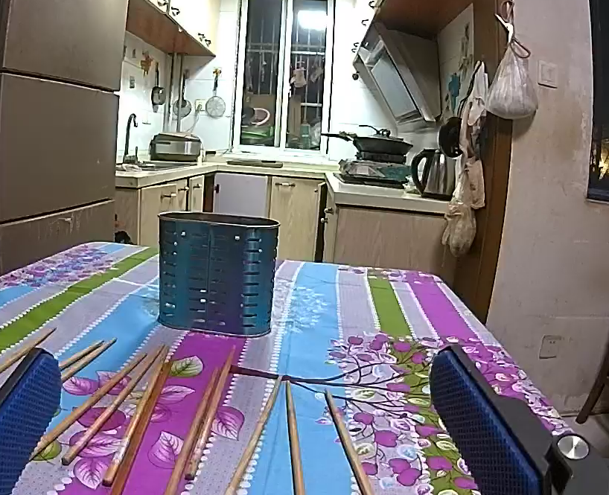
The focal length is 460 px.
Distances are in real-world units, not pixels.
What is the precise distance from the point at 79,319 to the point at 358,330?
0.363 metres

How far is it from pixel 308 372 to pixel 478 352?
0.227 m

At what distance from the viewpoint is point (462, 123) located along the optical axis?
1.543 metres

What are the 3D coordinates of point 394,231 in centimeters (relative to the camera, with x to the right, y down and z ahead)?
(35.7, -6.1, 178.9)

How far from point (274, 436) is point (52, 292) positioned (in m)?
0.446

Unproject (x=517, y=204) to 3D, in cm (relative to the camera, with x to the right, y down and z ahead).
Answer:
(74.8, -13.7, 147.6)

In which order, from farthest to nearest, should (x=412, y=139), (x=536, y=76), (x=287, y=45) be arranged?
(x=287, y=45)
(x=412, y=139)
(x=536, y=76)

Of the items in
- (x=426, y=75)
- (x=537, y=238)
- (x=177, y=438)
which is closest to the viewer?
(x=177, y=438)

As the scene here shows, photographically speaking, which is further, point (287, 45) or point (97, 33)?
point (287, 45)

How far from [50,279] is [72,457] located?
47.3cm

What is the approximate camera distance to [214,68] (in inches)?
136.24

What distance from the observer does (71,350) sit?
1.487 ft

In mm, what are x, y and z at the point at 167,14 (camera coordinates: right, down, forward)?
(-730, -1285, 2216)

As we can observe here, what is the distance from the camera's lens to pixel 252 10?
344.3 cm

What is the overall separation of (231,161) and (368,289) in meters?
2.767

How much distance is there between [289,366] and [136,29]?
2.701 m

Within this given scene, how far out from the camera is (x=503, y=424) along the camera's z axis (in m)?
0.091

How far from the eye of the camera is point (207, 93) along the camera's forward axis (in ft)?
11.470

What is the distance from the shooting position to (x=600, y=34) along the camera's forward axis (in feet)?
4.567

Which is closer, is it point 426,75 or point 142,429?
point 142,429

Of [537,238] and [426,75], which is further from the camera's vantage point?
[426,75]

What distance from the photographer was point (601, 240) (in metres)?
1.505

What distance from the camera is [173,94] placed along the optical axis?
11.337 ft
